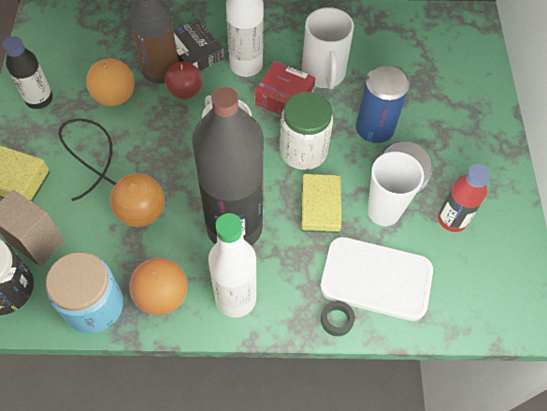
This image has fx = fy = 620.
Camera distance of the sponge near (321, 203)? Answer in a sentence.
The depth is 96.5 centimetres.
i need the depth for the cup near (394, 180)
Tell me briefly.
Approximately 95.6 centimetres.
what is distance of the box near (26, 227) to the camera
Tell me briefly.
Depth: 85.7 centimetres.
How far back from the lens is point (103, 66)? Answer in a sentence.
The depth is 102.7 centimetres.
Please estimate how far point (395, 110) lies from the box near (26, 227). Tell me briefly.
Around 57.1 centimetres, point to point.
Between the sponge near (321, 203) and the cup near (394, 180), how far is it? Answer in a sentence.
They're about 11.6 centimetres apart.
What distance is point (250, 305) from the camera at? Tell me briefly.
Close to 88.2 centimetres.
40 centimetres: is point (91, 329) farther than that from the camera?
yes
